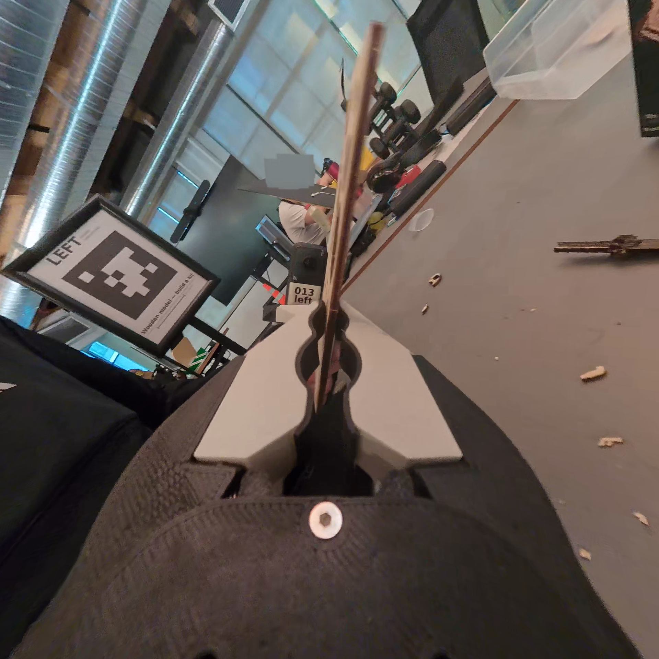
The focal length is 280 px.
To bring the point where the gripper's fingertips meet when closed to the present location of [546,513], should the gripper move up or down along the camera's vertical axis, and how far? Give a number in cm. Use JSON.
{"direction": "down", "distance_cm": 5.1}

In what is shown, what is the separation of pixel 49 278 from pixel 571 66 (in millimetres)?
895

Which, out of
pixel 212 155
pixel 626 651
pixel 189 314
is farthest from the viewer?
pixel 212 155

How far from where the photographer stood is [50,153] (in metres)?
2.523

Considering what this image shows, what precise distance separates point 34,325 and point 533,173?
19.325 ft

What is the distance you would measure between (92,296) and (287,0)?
17.727ft

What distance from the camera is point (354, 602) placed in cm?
4.1

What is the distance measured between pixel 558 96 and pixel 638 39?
0.780 feet

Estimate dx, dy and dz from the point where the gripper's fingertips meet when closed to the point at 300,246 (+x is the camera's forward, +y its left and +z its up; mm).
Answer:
(174, 35, 83)

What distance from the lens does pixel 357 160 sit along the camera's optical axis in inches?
3.41

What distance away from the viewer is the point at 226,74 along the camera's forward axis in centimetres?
406.3

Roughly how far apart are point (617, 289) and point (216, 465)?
23.5 centimetres

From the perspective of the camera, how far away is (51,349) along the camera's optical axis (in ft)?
1.076

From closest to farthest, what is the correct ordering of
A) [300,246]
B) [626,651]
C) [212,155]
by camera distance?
[626,651] → [300,246] → [212,155]

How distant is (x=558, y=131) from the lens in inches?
12.83

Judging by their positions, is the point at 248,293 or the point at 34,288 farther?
the point at 248,293

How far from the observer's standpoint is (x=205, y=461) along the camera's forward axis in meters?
0.063

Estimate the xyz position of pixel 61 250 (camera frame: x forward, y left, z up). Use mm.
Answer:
(572, 555, 164)

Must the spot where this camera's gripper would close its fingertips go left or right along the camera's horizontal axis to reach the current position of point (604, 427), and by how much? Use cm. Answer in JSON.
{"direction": "right", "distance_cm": 13.5}

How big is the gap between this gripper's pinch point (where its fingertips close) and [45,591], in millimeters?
238

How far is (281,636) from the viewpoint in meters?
0.038

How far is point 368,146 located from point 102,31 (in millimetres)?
2425

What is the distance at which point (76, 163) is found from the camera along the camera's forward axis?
2.657 meters

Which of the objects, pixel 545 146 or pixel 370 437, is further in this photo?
pixel 545 146

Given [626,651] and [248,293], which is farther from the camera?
[248,293]

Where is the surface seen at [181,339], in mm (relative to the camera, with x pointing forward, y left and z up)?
(2740, 1464, -97)

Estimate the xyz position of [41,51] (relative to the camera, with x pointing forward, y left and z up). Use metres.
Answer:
(1.893, 1.972, 1.900)
